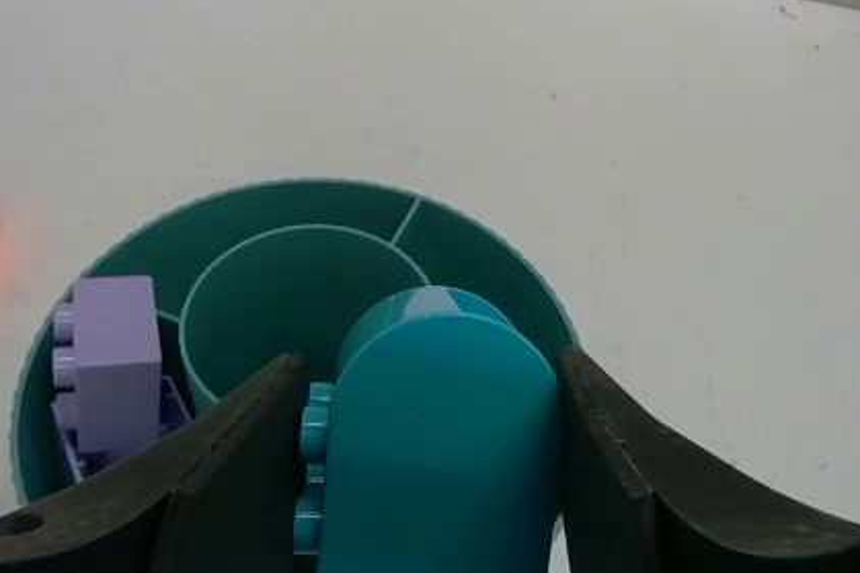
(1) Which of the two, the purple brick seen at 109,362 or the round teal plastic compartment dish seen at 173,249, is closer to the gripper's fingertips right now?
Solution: The purple brick
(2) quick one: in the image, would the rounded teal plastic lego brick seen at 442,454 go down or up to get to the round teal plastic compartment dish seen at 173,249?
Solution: Up
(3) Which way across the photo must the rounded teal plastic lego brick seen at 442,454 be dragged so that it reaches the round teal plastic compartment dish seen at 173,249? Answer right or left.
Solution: Left
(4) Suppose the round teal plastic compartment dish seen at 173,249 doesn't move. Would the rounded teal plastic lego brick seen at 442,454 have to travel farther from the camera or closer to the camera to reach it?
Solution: Farther
